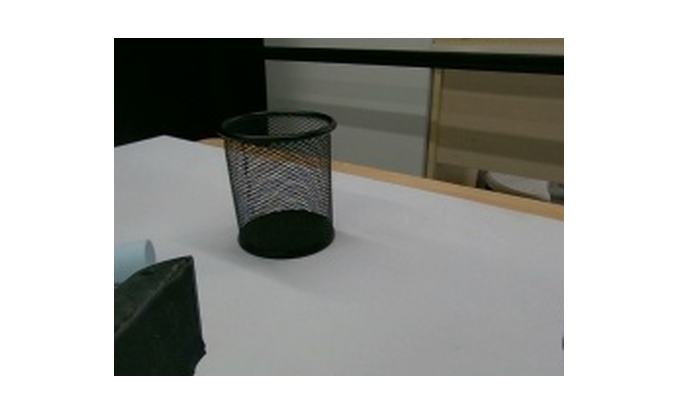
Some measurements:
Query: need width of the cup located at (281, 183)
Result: about 3.0 inches
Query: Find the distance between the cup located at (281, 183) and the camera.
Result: about 12.2 inches
